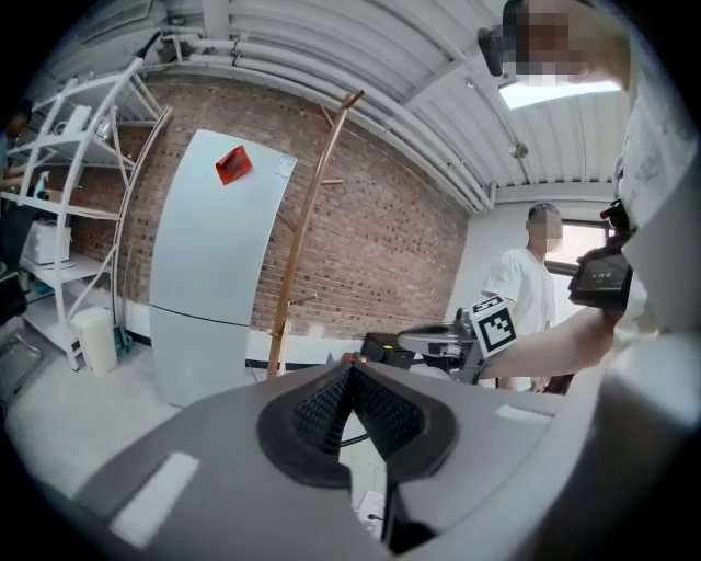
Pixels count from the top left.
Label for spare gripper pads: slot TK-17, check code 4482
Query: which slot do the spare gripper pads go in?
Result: Slot TK-17
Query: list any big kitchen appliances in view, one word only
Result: Fridge
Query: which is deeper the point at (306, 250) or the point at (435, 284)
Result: The point at (435, 284).
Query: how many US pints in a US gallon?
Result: 8 pints
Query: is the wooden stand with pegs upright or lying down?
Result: It's upright.
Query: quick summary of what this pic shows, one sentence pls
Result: A fisheye view from a gripper in a room with a brick wall, a white metal shelf on the left and people in light tops on the right.
